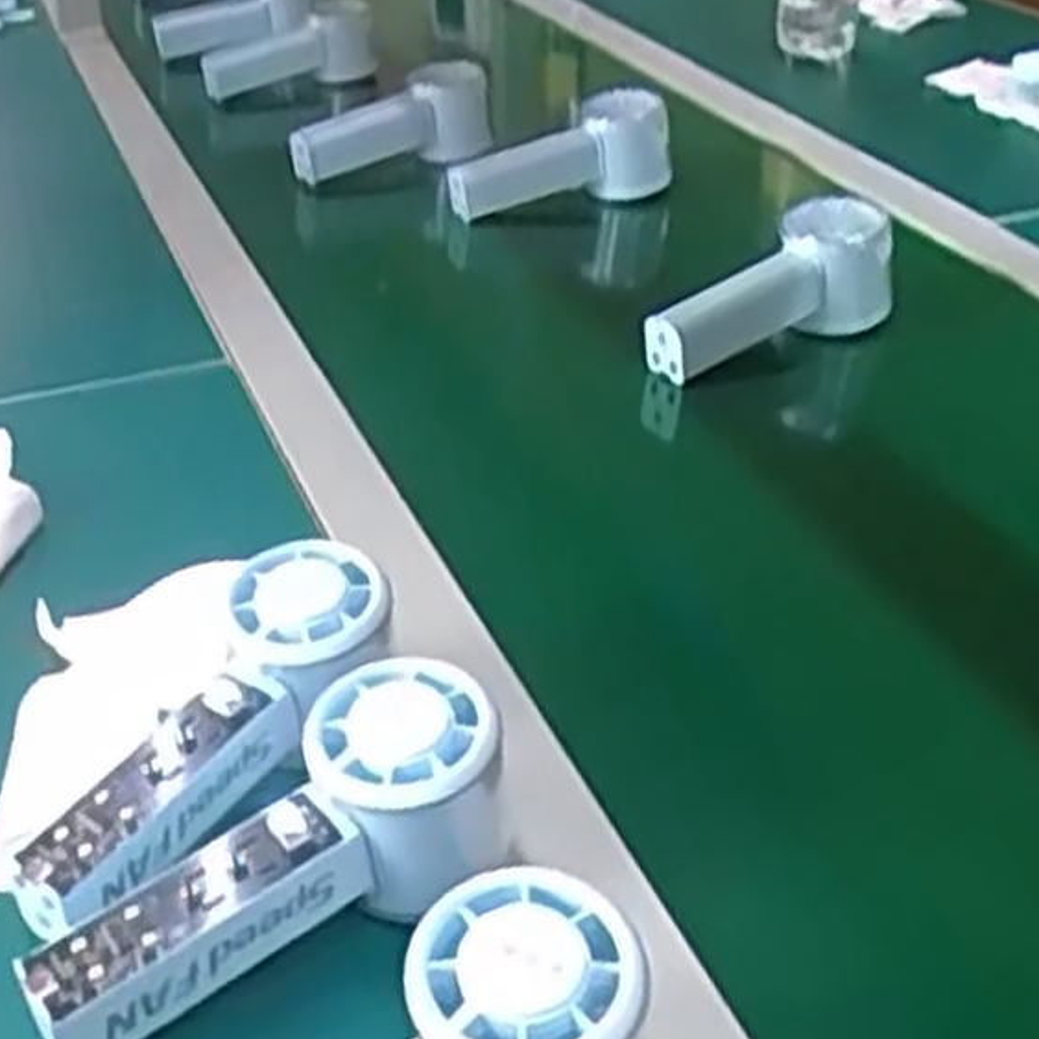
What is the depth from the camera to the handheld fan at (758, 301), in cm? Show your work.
Opposite edges: (643, 322), (893, 249)
Actual span parallel to the image plane ≈ 13.7 cm
Apparent span = sqrt((893 - 643)^2 + (322 - 249)^2) = 260 px
Focal length ≈ 1460 px
Distance = focal length * actual span / apparent span = 1460 * 13.7 / 260 = 76.9 cm
